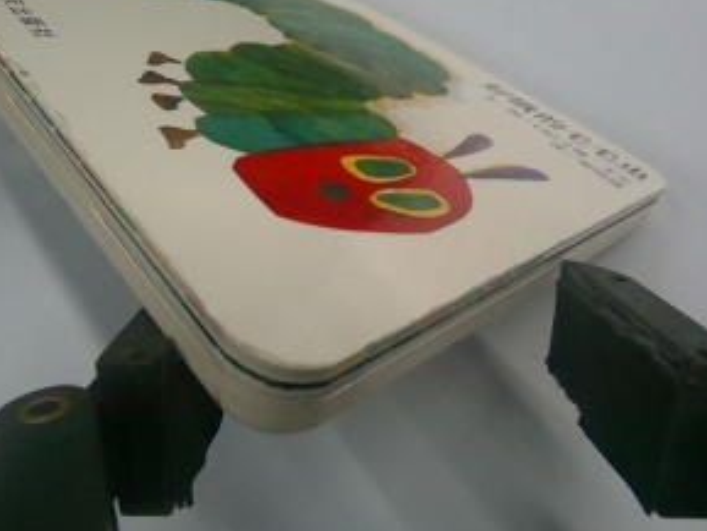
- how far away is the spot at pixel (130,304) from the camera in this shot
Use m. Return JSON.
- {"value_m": 0.150}
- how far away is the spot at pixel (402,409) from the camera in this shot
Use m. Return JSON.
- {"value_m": 0.124}
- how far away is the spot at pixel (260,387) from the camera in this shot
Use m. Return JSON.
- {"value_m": 0.065}
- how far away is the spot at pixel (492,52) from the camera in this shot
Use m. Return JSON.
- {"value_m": 0.186}
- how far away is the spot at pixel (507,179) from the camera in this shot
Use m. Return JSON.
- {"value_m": 0.106}
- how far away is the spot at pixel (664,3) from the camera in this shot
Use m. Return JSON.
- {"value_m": 0.186}
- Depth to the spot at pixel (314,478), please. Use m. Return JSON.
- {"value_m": 0.119}
